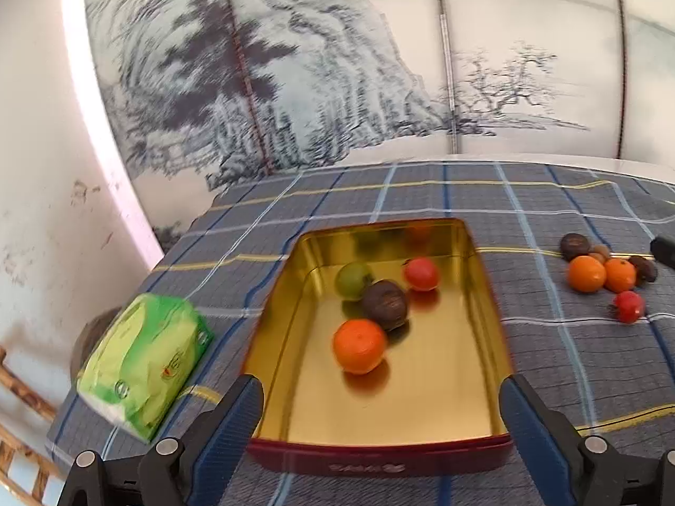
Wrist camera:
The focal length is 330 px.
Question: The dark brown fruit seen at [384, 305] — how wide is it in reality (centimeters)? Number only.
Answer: 3.9

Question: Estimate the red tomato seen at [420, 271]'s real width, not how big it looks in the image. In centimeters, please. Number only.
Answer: 3.1

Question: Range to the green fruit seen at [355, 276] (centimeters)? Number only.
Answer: 29.7

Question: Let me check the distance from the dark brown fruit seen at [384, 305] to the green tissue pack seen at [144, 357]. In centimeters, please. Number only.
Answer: 21.4

